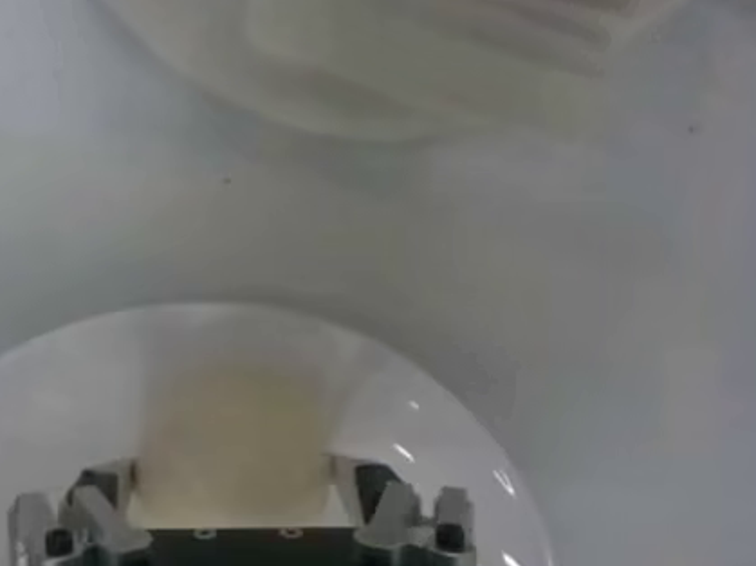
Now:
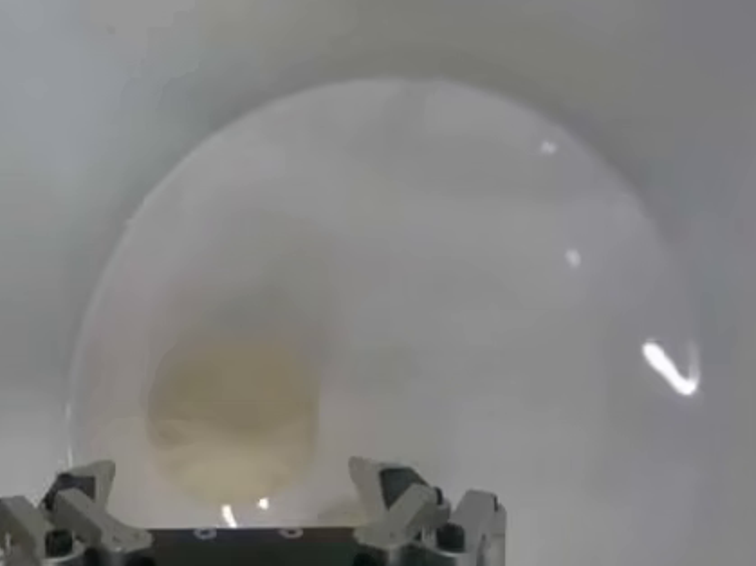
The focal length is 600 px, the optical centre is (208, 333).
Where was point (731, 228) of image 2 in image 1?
[609, 473]
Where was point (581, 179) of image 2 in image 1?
[440, 416]
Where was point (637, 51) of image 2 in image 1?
[515, 269]
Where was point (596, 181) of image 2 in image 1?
[457, 419]
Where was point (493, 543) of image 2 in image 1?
moved
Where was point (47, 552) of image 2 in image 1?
on the gripper
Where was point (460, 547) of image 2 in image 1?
on the gripper
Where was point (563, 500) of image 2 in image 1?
out of view
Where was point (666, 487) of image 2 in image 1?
out of view
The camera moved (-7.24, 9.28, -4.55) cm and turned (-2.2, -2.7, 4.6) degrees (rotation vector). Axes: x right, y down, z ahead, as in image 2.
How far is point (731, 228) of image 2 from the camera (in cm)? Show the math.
In image 1: (609, 473)
Lens distortion: small
Corrected for the turn = (609, 473) rotated by (2.2, 2.7, -4.6) degrees = (658, 419)
Disparity in y = 419 - 228 = 191 px
Pixels from centre = 419 - 333 = 86 px
Depth = (focal length × move down - pixels from centre × move ahead) / disparity = (600 × 9.28 - 86 × (-4.55)) / 191 = (5568 - (-391.3)) / 191 = 5959.3 / 191 = 31.2 cm
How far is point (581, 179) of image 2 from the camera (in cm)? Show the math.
In image 1: (440, 416)
Lens distortion: small
Corrected for the turn = (440, 416) rotated by (2.2, 2.7, -4.6) degrees = (477, 374)
Disparity in y = 374 - 179 = 195 px
Pixels from centre = 374 - 333 = 41 px
Depth = (focal length × move down - pixels from centre × move ahead) / disparity = (600 × 9.28 - 41 × (-4.55)) / 195 = (5568 - (-186.55)) / 195 = 5754.55 / 195 = 29.5 cm
